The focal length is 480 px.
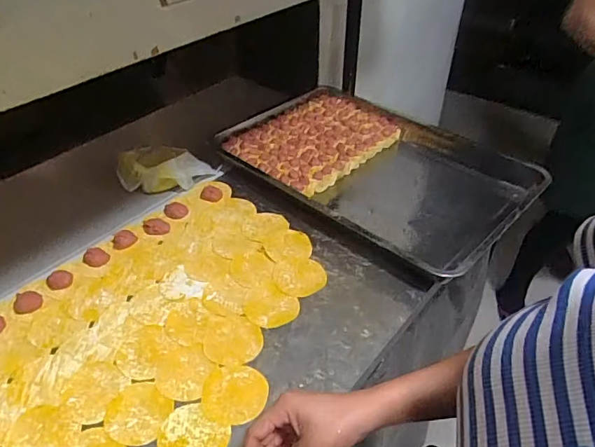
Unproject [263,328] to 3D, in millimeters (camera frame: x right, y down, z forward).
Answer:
(-49, 152, 688)

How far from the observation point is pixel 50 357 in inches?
25.50

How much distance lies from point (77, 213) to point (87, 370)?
571 mm

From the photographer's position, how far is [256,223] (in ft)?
2.826

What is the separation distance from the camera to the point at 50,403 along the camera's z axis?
1.962ft

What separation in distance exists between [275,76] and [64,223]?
62.5 centimetres

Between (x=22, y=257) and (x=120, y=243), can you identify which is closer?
(x=120, y=243)

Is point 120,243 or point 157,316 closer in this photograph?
point 157,316

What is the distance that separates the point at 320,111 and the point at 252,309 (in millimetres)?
564

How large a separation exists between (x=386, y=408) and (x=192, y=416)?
0.885ft

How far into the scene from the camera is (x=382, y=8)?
49.67 inches

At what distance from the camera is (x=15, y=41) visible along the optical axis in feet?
2.272

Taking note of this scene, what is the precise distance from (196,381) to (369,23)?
1056 millimetres

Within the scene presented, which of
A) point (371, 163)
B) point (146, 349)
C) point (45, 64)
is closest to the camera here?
point (146, 349)

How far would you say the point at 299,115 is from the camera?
1.096 metres

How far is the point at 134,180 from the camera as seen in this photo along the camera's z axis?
906mm

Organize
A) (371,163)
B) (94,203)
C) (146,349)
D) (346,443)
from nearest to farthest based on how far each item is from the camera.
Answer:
(346,443) < (146,349) < (371,163) < (94,203)

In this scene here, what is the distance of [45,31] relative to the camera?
69.3 centimetres

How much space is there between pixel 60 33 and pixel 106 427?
555mm

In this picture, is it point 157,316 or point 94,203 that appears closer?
point 157,316

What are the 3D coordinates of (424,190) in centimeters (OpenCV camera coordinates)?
(24.9, -6.4, 93.8)

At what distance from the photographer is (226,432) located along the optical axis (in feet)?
1.869

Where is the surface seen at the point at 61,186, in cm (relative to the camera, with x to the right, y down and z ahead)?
(-53.1, -8.3, 107.9)
